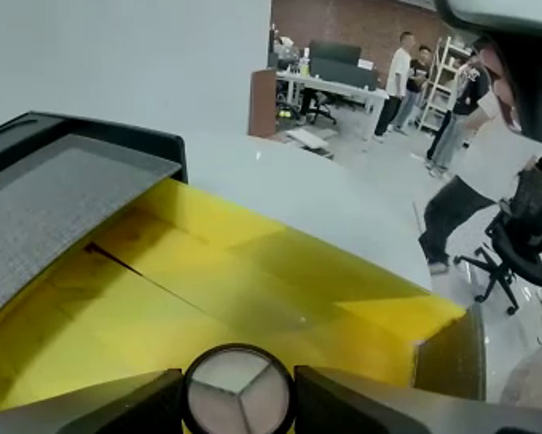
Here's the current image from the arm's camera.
What's the z-distance of the small round makeup compact @ 238,402 from the camera? Measure in centimetres.
Answer:
7.5 cm.
Tell me the distance from the viewpoint to pixel 206,273. Measure in centimetres.
Answer:
14.9 cm.
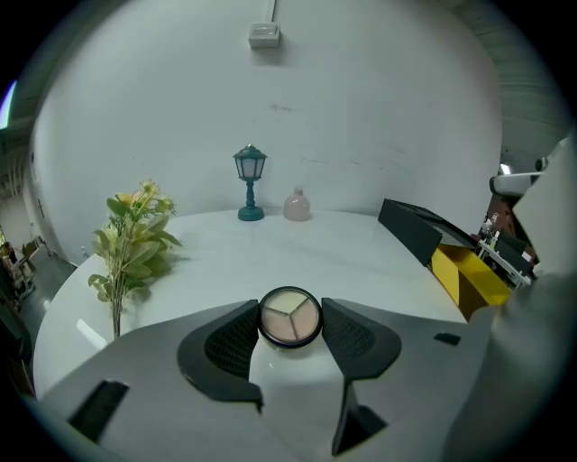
What's the z-distance of the round makeup compact @ 291,318 from the camera? Measure in centimetres.
Answer:
9.8 cm.
Tell me the distance from the viewpoint to pixel 353,207. Measure in centimetres.
Answer:
48.5 cm.
